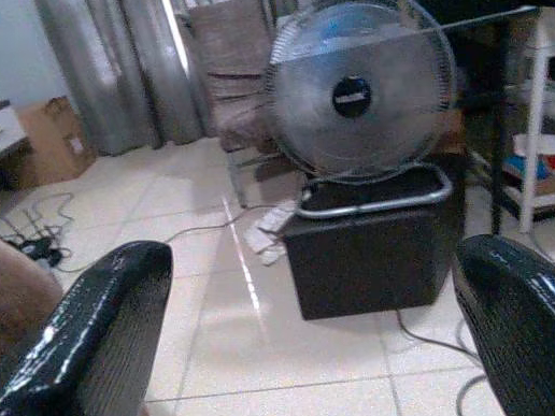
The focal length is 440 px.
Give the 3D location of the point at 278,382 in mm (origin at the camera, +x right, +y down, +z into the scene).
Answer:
(1, 429, 1073)

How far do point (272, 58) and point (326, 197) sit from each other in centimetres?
36.6

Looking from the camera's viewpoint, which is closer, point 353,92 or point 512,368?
point 512,368

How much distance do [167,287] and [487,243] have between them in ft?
0.23

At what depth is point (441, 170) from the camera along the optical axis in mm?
1146

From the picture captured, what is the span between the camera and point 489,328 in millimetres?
85

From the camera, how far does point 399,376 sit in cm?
101.3

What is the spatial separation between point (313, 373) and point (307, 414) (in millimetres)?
107

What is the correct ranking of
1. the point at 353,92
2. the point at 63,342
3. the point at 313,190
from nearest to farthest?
the point at 63,342 → the point at 353,92 → the point at 313,190

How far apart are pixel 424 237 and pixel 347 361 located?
358 mm

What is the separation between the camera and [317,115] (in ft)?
3.33

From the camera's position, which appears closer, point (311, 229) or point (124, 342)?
point (124, 342)

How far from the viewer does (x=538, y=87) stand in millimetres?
1129

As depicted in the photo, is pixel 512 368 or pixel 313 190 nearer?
pixel 512 368

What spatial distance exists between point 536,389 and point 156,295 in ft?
0.24

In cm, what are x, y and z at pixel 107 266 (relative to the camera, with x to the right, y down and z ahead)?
(-3.2, 1.1, 8.2)

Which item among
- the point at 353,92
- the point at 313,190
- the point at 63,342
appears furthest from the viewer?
the point at 313,190

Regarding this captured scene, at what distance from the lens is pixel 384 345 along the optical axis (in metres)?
1.09

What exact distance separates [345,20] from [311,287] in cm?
65.3

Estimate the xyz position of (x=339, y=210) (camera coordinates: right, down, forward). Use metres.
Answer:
(0.150, 0.006, 1.075)

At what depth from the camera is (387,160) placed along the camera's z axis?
104.5 cm

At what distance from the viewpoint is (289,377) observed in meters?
1.07

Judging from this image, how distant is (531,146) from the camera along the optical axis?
3.934 ft
